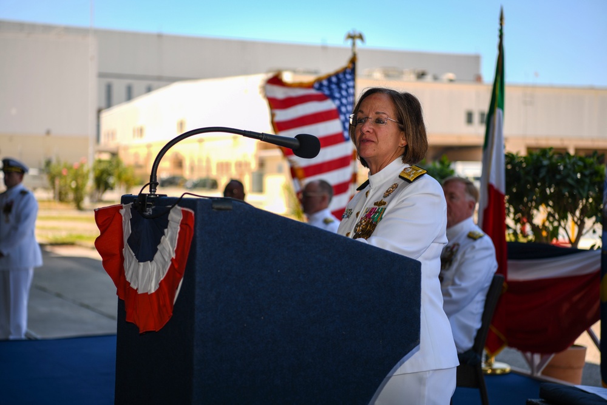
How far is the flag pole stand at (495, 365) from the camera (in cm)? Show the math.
Edge pixels: (482, 367), (511, 367)
Real size ≈ 22.8 cm
Size in pixels = 511 - 482 = 29 px
Focal length ≈ 660 px
Distance = focal length · real size / size in pixels = 660 · 22.8 / 29 = 518.9 cm
